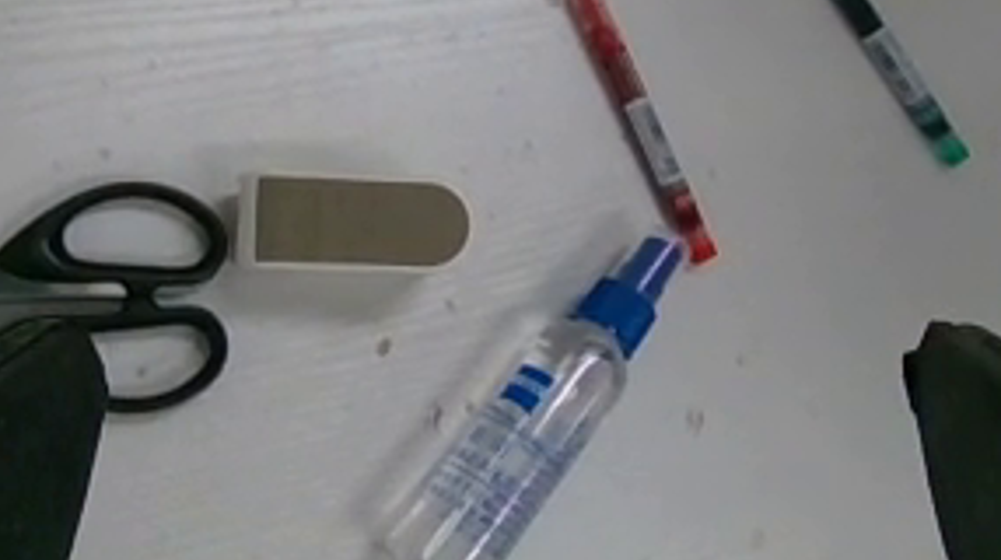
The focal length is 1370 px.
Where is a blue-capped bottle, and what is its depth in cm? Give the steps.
Position in the image: (484, 495)
Edge pixels: (503, 381), (586, 440)
Size in pixels = √((586 − 503)² + (440 − 381)²) = 102 px
Actual size ≈ 3.1 cm
Depth = focal length × actual size ÷ size in pixels = 1370 × 3.1 ÷ 102 = 41.6 cm
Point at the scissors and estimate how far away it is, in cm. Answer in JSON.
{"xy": [33, 278], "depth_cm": 37.0}
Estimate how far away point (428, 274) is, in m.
0.42
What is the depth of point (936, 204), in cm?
50.2
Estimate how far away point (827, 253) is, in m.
0.48
